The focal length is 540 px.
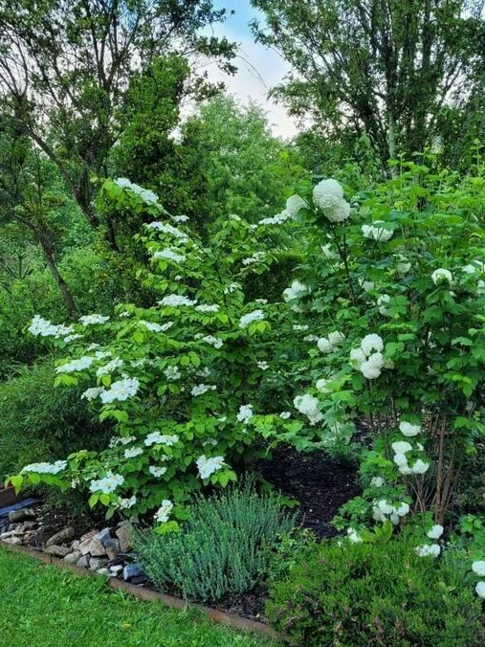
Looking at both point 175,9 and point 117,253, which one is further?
point 175,9

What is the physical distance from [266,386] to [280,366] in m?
0.16

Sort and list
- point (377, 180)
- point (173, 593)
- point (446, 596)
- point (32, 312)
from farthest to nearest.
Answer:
1. point (32, 312)
2. point (377, 180)
3. point (173, 593)
4. point (446, 596)

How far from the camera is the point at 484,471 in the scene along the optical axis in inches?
105

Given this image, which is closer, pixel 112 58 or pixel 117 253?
pixel 117 253

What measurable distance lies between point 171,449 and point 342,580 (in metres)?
1.23

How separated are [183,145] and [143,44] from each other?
2667mm

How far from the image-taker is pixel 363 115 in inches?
380

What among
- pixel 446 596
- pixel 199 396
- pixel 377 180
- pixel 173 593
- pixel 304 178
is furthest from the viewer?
pixel 377 180

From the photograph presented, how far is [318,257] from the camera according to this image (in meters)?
2.54

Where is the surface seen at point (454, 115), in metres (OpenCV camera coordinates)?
(3.52, -3.43, 8.91)

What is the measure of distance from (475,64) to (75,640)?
9.76 metres

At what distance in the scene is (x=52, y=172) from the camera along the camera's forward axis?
8521mm

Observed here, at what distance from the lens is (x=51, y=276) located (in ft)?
24.5

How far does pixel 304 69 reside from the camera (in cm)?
984

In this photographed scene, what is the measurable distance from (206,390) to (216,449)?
377mm

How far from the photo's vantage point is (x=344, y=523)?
101 inches

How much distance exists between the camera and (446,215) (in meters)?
2.10

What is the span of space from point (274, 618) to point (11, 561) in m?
1.92

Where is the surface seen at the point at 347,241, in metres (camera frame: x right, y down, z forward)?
(0.47, -0.36, 2.39)

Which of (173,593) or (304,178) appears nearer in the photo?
(304,178)

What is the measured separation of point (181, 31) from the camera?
6.77 m

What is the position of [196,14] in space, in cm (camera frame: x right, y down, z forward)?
(-53, -365, 671)
